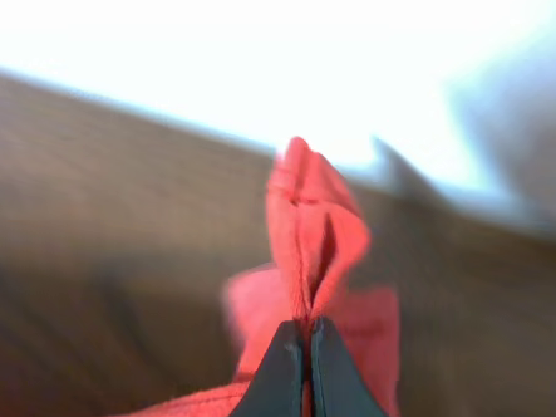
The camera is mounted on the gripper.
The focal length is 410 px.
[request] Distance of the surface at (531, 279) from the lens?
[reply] Maybe 18 cm.
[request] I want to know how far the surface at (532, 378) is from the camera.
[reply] 16 cm or so.
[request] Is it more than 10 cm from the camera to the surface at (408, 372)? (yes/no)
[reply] Yes.
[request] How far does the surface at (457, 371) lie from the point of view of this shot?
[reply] 17 cm from the camera.
